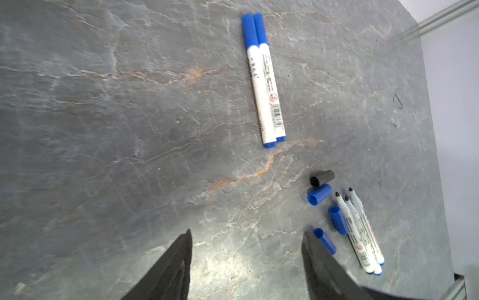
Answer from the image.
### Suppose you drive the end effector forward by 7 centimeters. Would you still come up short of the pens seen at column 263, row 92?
yes

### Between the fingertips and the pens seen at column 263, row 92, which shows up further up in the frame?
The pens seen at column 263, row 92 is further up in the frame.

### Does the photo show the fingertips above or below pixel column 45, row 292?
In the photo, the fingertips are above pixel column 45, row 292.

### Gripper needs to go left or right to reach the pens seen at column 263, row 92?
Right, as far as I can tell.

